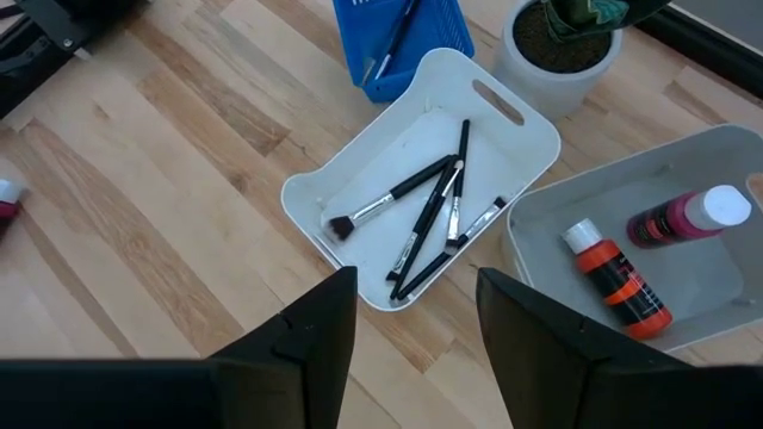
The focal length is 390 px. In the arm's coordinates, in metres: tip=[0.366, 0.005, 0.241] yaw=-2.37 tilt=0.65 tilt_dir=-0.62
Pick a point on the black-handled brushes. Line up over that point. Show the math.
Black-handled brushes: at (432, 213)
Where the gripper would land: (431, 314)
Gap right in the picture: about 0.004 m
Gap up in the picture: about 0.091 m
Picture right, in the arm's axes = (cos(yaw), sin(yaw)) = (cos(-2.37), sin(-2.37)) = (-0.717, -0.697)
Picture up, in the arm's axes = (-sin(yaw), cos(yaw)) = (0.697, -0.717)
Move = gap right * picture right + gap up * picture up = 0.004 * (-0.717, -0.697) + 0.091 * (0.697, -0.717) = (0.061, -0.068) m
New position = tip + move = (0.366, 0.005) + (0.061, -0.068) = (0.427, -0.063) m
Length of the move = sqrt(0.061^2 + (-0.068)^2) = 0.091 m
Already lined up (within 0.02 m)? 0.091 >= 0.02, so no
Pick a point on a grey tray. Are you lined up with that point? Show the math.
Grey tray: at (560, 273)
Where the gripper would land: (431, 314)
Gap right in the picture: about 0.115 m
Gap up in the picture: about 0.035 m
Picture right, in the arm's axes = (cos(yaw), sin(yaw)) = (cos(-2.37), sin(-2.37)) = (-0.717, -0.697)
Picture up, in the arm's axes = (-sin(yaw), cos(yaw)) = (0.697, -0.717)
Move = gap right * picture right + gap up * picture up = 0.115 * (-0.717, -0.697) + 0.035 * (0.697, -0.717) = (-0.058, -0.105) m
New position = tip + move = (0.366, 0.005) + (-0.058, -0.105) = (0.308, -0.100) m
Length of the move = sqrt((-0.058)^2 + (-0.105)^2) = 0.120 m
Lined up (within 0.02 m)? 0.120 >= 0.02, so no
